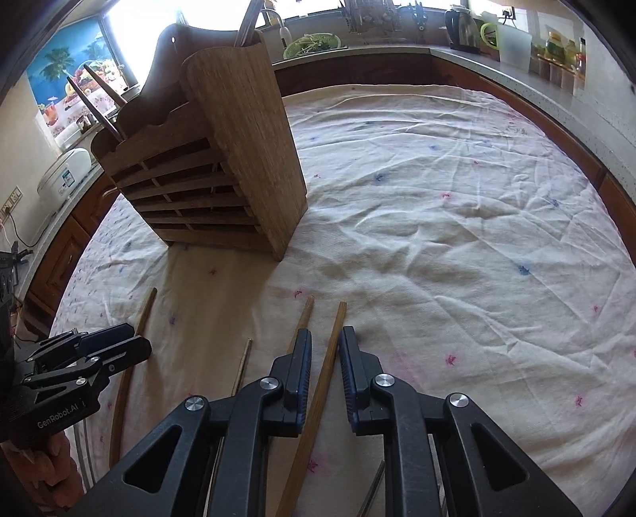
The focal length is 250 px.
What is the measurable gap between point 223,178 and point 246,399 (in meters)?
0.102

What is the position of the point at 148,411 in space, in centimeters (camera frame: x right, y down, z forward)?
(-12.1, 9.6, 11.6)

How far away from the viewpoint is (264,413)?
6.5 cm

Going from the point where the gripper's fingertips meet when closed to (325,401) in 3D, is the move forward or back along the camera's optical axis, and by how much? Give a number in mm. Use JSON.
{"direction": "back", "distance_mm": 22}

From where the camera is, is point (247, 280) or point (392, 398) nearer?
point (392, 398)

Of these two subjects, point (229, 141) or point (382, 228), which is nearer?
point (229, 141)

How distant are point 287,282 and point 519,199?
0.197 m

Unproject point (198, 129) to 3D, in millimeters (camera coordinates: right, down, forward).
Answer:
(-57, -65, 87)

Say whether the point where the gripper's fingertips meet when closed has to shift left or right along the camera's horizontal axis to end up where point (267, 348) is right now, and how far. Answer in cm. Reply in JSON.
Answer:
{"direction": "left", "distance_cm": 3.2}

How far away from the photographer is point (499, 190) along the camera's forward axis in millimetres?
157

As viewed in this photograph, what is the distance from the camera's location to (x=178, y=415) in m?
0.055

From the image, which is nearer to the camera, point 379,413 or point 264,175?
point 379,413

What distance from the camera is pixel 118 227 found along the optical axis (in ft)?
0.912

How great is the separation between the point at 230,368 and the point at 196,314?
0.051 metres

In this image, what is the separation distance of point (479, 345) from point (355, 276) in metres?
0.081

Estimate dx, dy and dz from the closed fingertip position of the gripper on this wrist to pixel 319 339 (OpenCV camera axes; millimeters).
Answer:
(-3, -1, -2)

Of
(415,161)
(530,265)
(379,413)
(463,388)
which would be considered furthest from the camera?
(415,161)

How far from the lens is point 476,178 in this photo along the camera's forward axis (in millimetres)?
170

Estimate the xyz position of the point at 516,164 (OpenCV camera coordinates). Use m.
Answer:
(0.197, -0.110, 0.172)

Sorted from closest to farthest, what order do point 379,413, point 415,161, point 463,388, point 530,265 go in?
point 379,413, point 463,388, point 530,265, point 415,161

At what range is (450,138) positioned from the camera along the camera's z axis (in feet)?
0.701

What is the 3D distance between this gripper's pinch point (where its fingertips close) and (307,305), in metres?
0.023

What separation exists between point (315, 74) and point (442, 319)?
109.3 cm

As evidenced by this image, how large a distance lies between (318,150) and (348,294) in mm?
176

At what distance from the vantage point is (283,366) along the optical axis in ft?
0.292

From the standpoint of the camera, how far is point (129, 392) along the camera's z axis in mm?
126

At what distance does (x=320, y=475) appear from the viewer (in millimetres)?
86
